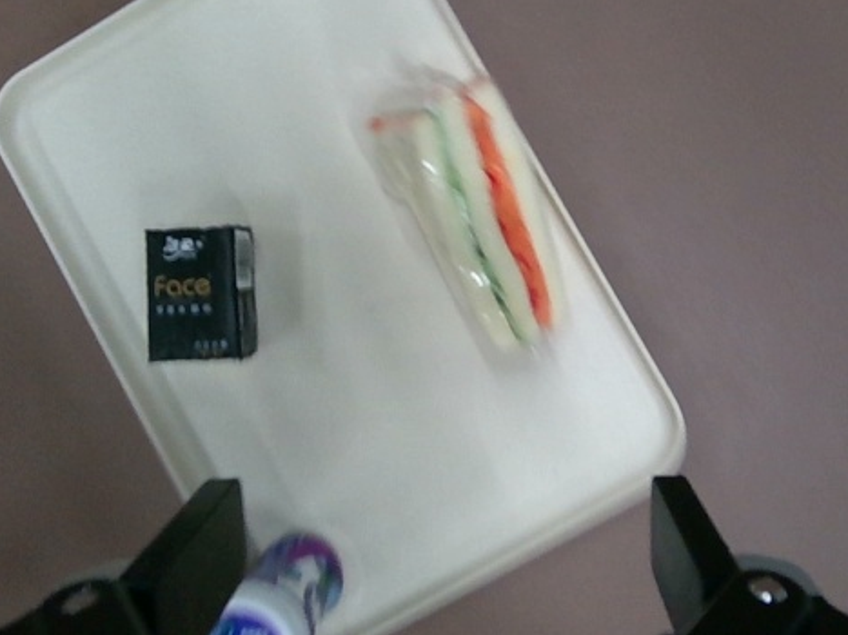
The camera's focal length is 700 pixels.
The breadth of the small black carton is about 5 centimeters.
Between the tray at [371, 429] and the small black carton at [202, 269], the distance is 13 centimeters.
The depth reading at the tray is 40 centimeters.
